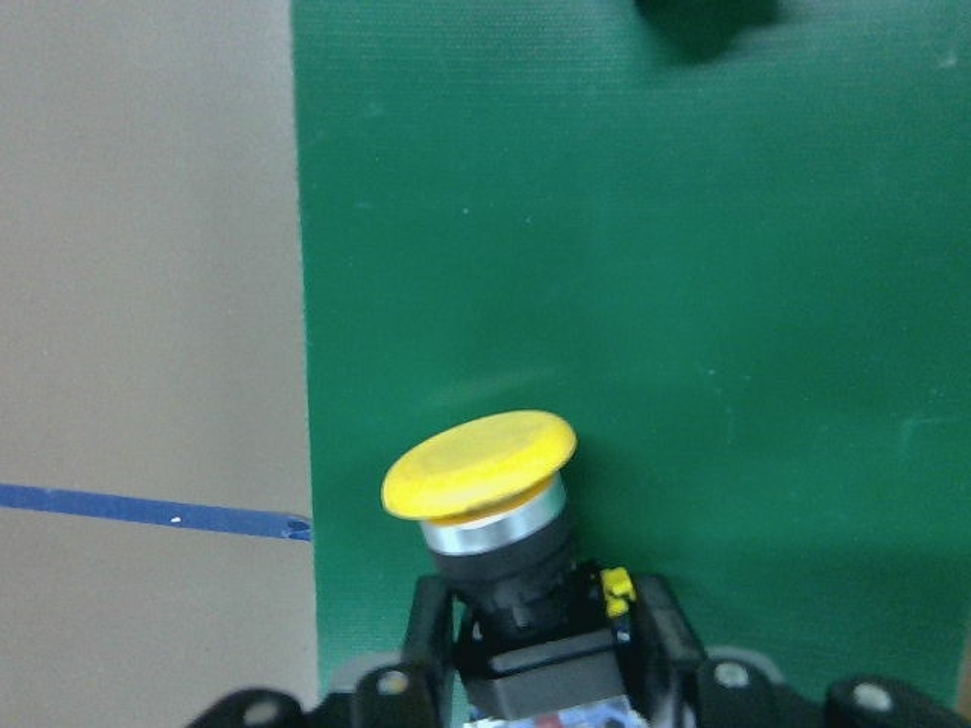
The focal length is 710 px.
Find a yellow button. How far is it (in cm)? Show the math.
Location: (477, 469)
Edge pixels: (383, 495), (575, 440)
Span in pixels = √((575 - 383)² + (495 - 440)²) = 200 px
Physical span ≈ 4.1 cm
Depth = focal length × physical span / span in pixels = 710 × 4.1 / 200 = 14.6 cm
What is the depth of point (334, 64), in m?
0.149
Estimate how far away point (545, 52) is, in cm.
14.2
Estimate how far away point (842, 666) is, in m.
0.157
